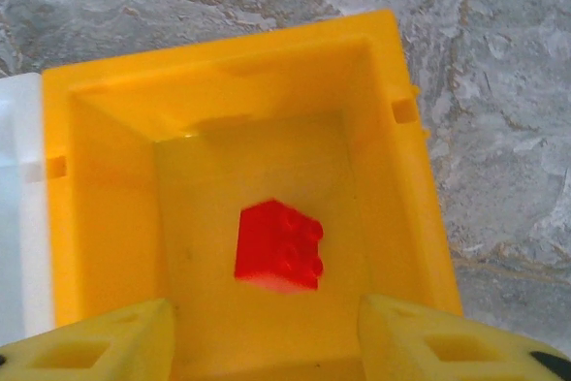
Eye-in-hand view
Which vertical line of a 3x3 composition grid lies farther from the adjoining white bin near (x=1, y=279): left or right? right
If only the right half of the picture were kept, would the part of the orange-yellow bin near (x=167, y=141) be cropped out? yes
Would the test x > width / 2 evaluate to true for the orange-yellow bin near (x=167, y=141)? no
